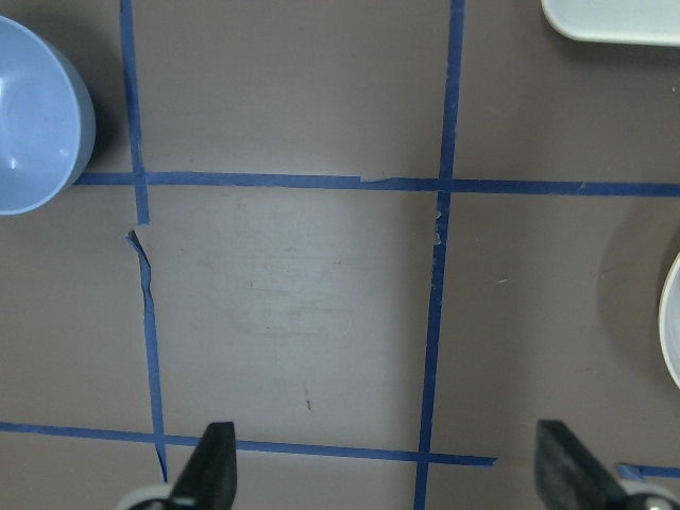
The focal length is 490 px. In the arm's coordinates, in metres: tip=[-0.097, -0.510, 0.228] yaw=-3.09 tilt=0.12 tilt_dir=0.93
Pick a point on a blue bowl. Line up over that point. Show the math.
Blue bowl: at (46, 103)
Going straight down, the gripper lands at: (382, 267)
Gap right in the picture ≈ -0.255 m
Gap up in the picture ≈ 0.132 m
Picture right, in the arm's axes = (cos(yaw), sin(yaw)) = (cos(-3.09), sin(-3.09)) = (-0.999, -0.052)
Picture up, in the arm's axes = (-sin(yaw), cos(yaw)) = (0.052, -0.999)
Move = gap right · picture right + gap up · picture up = -0.255 · (-0.999, -0.052) + 0.132 · (0.052, -0.999) = (0.262, -0.119) m
Target = tip + move = (-0.097, -0.510) + (0.262, -0.119) = (0.165, -0.629) m
Distance to move = √(0.262² + (-0.119)²) = 0.288 m
Lined up before moving (within 0.02 m)? 0.288 ≥ 0.02, so no
